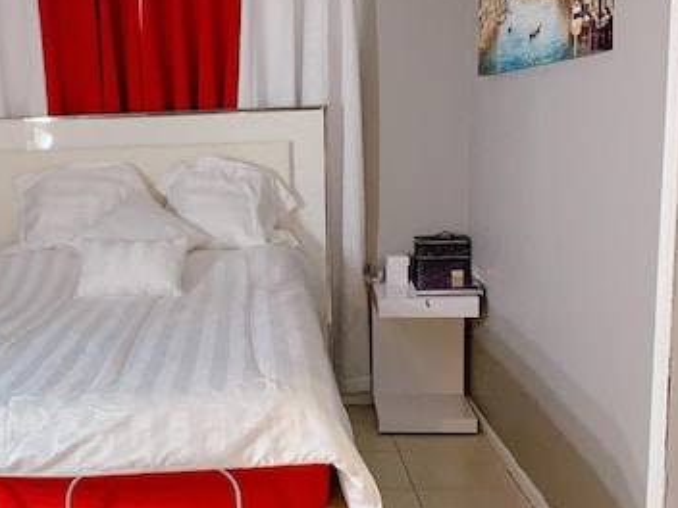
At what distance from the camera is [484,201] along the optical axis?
394 cm

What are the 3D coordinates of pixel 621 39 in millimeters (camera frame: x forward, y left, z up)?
(2405, -685, 524)

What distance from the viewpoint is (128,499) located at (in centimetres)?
205

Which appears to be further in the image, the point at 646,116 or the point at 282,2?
the point at 282,2

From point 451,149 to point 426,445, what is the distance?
1.34 meters

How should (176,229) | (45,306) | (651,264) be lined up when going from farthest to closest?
(176,229) → (45,306) → (651,264)

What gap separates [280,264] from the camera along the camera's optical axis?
3.51m

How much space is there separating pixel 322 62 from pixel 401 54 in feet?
1.24

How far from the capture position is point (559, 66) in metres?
2.92

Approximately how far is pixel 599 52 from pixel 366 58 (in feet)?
5.84

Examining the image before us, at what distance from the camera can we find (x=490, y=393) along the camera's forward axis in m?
3.83

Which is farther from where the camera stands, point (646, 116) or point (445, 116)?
point (445, 116)

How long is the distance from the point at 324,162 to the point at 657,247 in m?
2.08

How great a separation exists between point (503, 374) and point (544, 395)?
52 centimetres

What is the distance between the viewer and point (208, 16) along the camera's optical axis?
3995 millimetres

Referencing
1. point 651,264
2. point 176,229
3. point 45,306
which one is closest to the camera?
point 651,264

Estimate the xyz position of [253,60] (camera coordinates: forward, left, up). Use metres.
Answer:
(4.04, 0.37, 0.84)

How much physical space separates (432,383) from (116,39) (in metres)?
2.05

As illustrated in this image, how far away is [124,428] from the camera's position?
1.99 meters

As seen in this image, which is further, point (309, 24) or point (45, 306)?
point (309, 24)

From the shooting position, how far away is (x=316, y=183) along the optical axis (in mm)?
4079

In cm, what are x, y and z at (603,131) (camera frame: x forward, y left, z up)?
(254, -68, 32)

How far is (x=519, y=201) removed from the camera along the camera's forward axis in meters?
3.40
